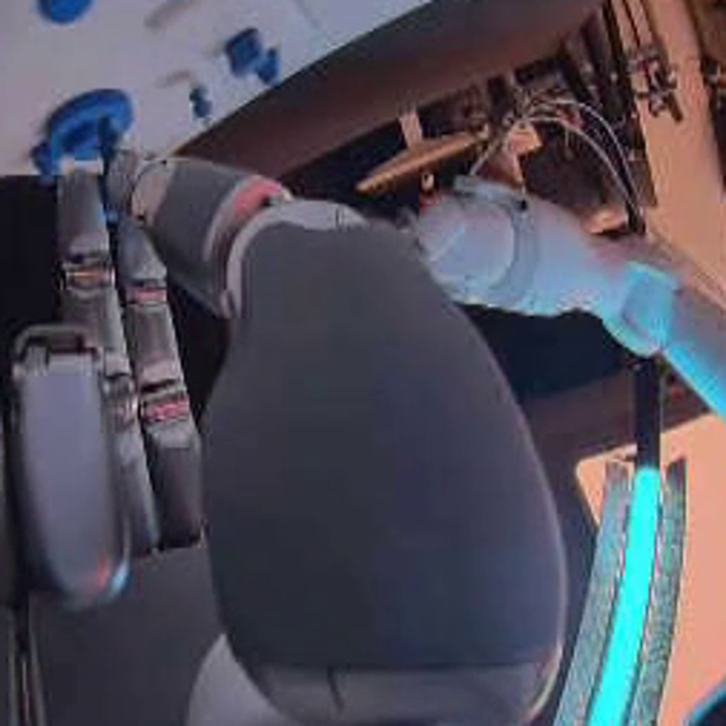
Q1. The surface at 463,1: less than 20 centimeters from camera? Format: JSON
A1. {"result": false}

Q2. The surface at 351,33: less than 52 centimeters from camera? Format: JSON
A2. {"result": true}

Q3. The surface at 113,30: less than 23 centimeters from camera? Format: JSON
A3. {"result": true}

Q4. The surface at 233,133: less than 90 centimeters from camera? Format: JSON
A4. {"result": true}

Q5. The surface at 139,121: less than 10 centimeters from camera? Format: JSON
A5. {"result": false}

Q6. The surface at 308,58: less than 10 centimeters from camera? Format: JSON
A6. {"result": false}

